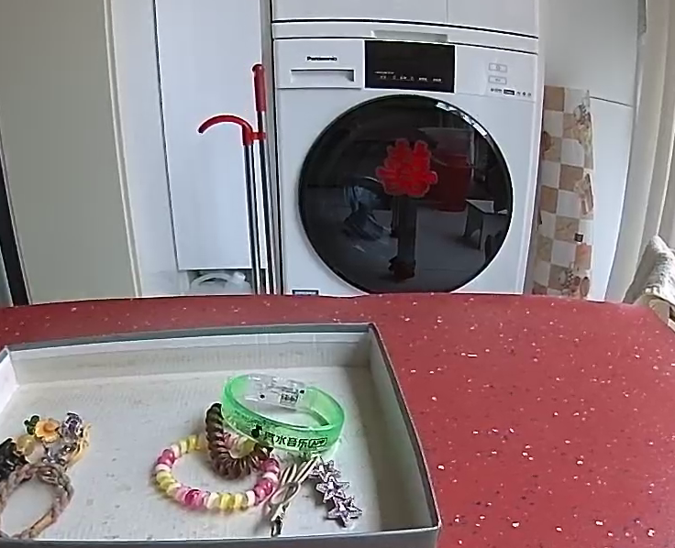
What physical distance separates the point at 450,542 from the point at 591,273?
1318 mm

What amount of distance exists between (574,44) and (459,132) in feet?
1.518

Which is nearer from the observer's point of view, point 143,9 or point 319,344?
point 319,344

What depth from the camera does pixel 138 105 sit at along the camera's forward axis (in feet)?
3.645

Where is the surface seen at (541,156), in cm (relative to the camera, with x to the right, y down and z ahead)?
(49.9, -31.5, 132.5)

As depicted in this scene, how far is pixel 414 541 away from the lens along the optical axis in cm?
22.2

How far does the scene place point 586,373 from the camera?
0.428 metres

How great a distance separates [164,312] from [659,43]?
1.145 m

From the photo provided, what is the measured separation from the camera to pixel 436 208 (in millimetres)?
1311

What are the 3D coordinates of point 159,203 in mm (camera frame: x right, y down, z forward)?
(-403, -176, 1265)

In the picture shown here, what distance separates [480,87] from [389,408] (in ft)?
3.461

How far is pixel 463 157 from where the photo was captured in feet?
4.162

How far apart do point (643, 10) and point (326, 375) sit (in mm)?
1472

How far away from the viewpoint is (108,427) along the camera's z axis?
1.120ft

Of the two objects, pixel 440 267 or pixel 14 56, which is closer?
pixel 14 56

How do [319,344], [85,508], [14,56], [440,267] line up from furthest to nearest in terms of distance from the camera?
[440,267]
[14,56]
[319,344]
[85,508]

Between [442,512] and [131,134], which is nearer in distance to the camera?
[442,512]

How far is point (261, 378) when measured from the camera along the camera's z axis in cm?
35.6

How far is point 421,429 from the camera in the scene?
1.155ft

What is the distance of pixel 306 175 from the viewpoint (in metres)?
1.285

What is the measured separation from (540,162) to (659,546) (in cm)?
120.7

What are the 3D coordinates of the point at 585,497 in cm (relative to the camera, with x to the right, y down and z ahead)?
(14.9, 12.1, 29.1)

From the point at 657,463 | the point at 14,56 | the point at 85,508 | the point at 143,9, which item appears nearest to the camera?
the point at 85,508
